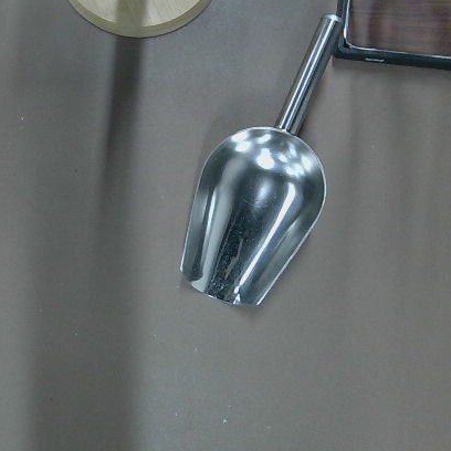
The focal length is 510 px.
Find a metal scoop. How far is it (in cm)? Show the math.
Location: (254, 213)
Endpoints: (218, 298), (331, 15)
Size in the image = √((331 − 218)² + (298 − 15)²) = 305 px
True size ≈ 24.9 cm
Depth = focal length × true size / size in the image = 510 × 24.9 / 305 = 41.6 cm
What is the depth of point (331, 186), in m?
0.433
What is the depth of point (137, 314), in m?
0.432
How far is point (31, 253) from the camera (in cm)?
43.7
